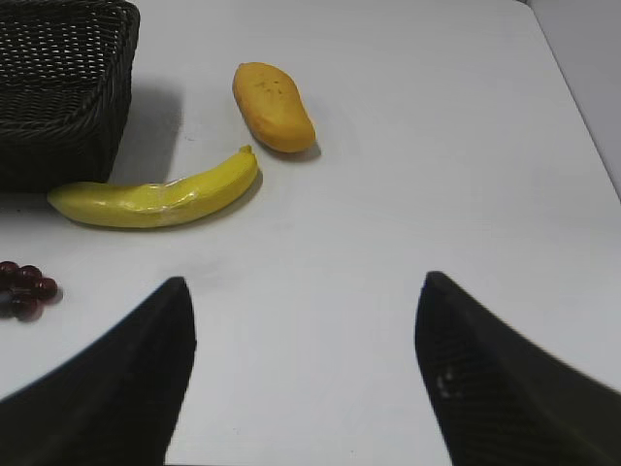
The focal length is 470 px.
Question: How far ahead of your fingertips is the banana, counting only the way the gripper faces, in centimeters? Format: JSON
Answer: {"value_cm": 26.5}

Question: How far ahead of your fingertips is the mango, counting only the way the gripper faces, in centimeters? Format: JSON
Answer: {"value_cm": 34.3}

Question: right of the claw: the banana? Format: JSON
Answer: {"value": false}

Question: Tell me if the tool tip is pointed at the mango with no more than 2 centimetres of miss. Format: JSON
Answer: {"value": false}

